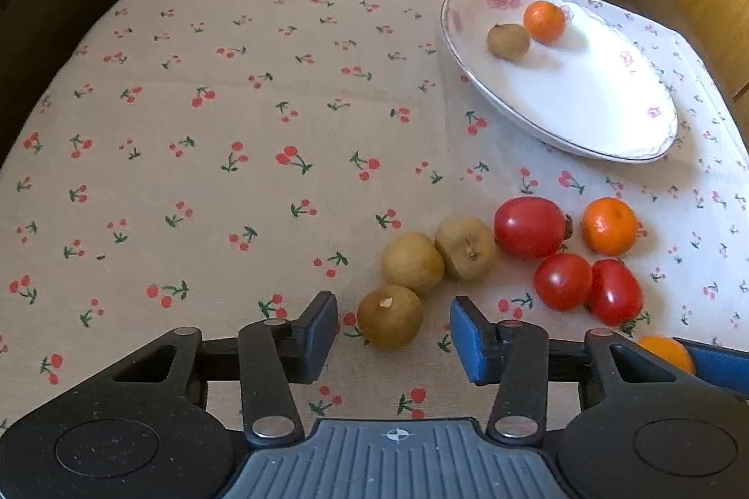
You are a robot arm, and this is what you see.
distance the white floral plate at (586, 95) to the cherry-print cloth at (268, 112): 8.8 inches
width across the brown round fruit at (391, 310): 1.0 inches
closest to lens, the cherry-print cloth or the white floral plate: the cherry-print cloth
